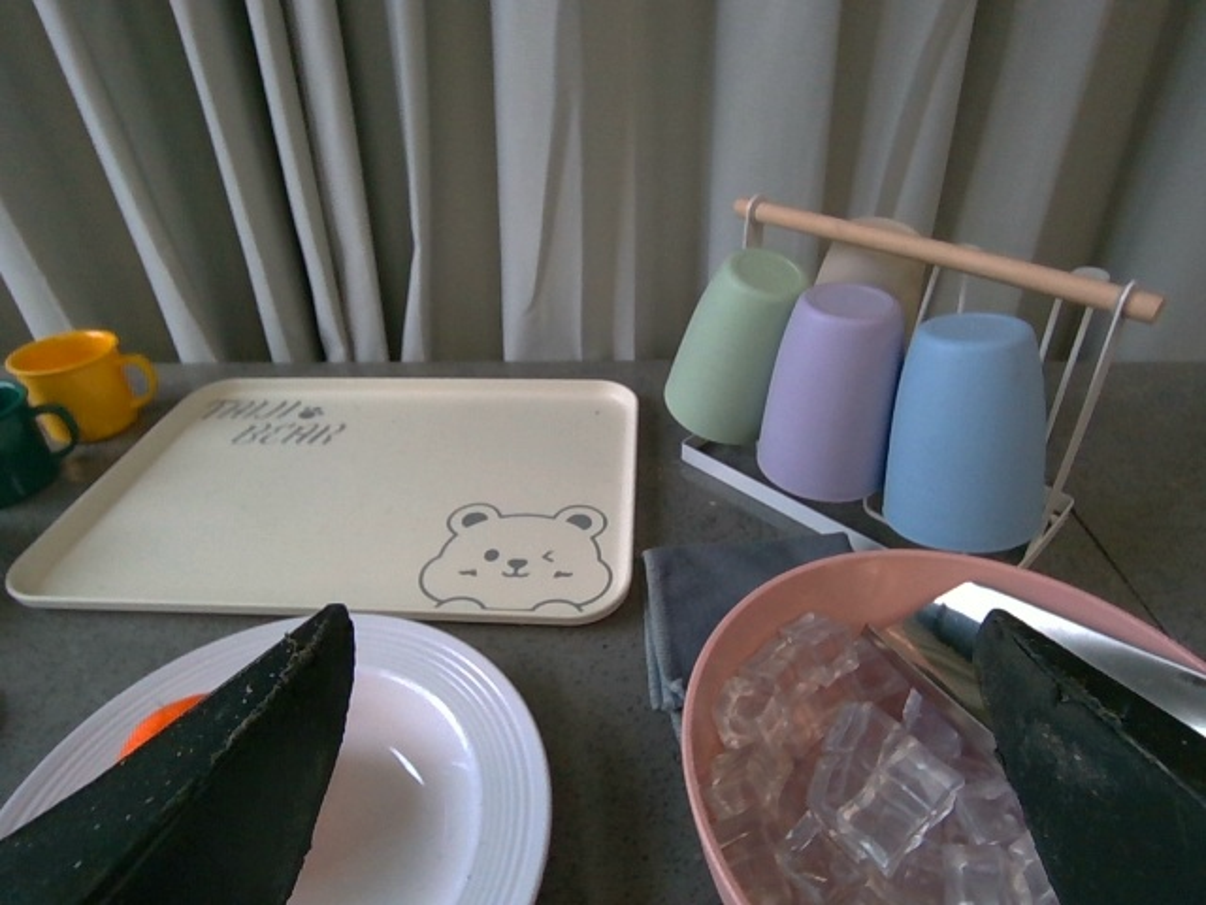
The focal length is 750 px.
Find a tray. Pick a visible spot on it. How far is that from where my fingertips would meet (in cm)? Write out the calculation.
Where the fingertips would meet: at (662, 630), depth ≈ 10.0 cm
Tray: at (455, 498), depth ≈ 51.8 cm
Forward = object depth - fingertip depth = 51.8 - 10.0 = 41.8 cm
Right of the fingertips ≈ -11.0 cm
Down from the fingertips ≈ 0.3 cm
Distance = √(forward² + right² + down²) = √(41.8² + (-11.0)² + 0.3²) = 43.2 cm
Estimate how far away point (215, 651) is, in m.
0.364
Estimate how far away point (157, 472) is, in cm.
55.7
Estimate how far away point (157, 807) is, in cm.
6.4
